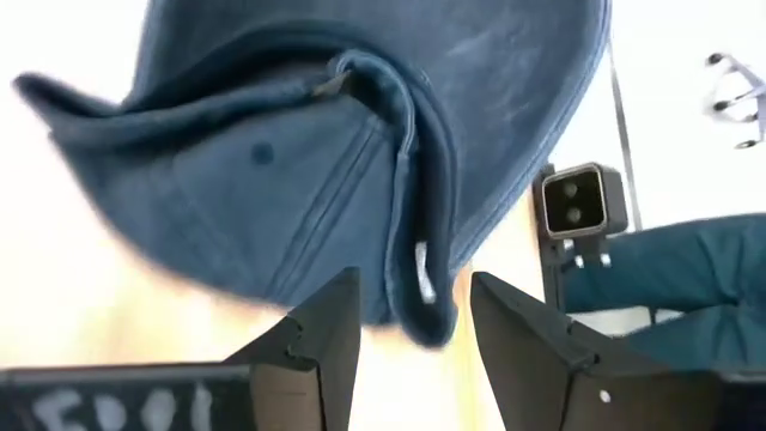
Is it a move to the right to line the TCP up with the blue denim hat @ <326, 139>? No
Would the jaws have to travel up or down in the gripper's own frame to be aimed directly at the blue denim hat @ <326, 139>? Up
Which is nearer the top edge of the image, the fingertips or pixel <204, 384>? The fingertips
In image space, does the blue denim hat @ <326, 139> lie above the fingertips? Yes
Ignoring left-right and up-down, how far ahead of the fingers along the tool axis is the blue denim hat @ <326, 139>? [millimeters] 102 millimeters
